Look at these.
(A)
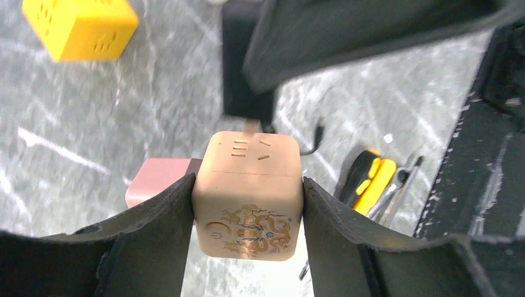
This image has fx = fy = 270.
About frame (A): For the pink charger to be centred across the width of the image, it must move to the right.
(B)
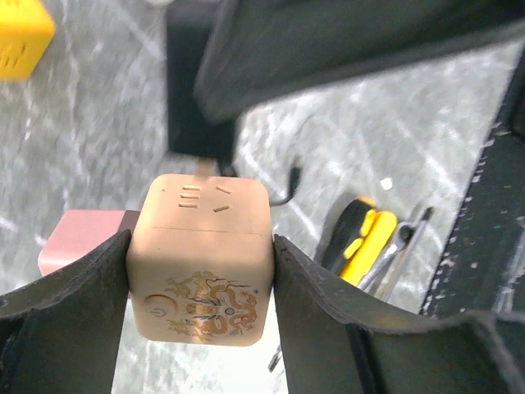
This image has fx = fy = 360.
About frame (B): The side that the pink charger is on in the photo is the left.
